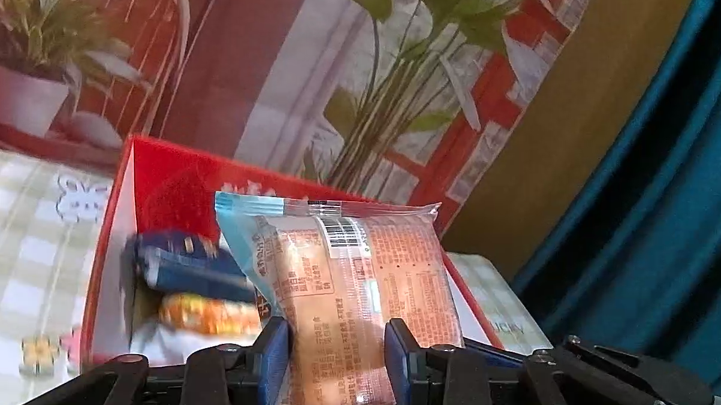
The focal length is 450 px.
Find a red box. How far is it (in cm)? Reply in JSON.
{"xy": [165, 186], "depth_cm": 38.5}
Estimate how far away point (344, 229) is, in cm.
17.2
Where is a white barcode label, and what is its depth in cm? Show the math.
Pixel: (345, 235)
Endpoints: (325, 237), (367, 237)
Apparent size = 367 - 325 = 42 px
Actual size ≈ 1.7 cm
Depth = focal length * actual size / apparent size = 450 * 1.7 / 42 = 18.2 cm
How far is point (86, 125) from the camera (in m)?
0.56
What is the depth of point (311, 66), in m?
0.58
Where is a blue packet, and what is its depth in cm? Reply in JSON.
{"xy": [175, 262], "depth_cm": 29.1}
